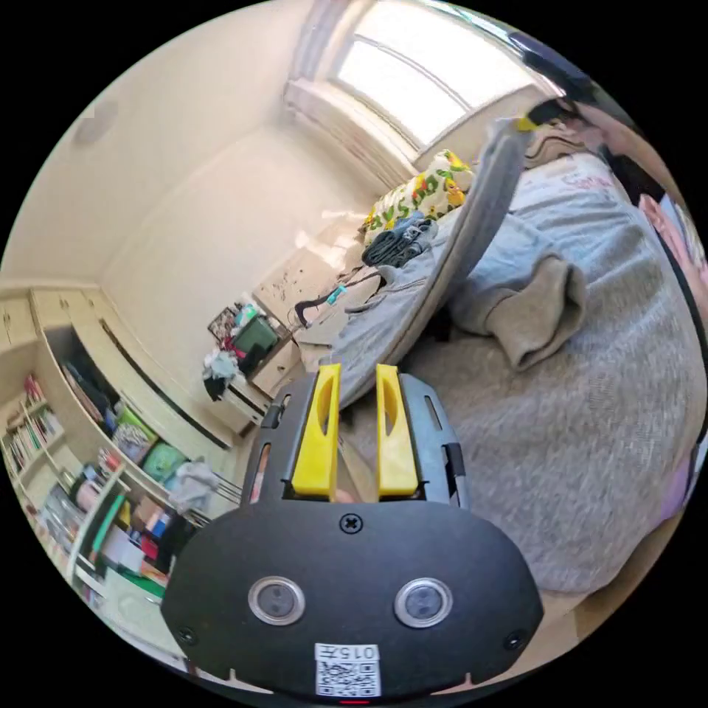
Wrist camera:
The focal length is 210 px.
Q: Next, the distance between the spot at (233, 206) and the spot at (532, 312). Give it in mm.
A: 3260
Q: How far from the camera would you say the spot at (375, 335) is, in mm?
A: 459
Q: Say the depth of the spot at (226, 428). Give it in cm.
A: 240.5
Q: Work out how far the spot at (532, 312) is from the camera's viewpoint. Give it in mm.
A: 147
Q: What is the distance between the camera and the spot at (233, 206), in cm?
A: 198.9
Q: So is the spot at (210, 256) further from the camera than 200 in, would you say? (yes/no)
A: No.
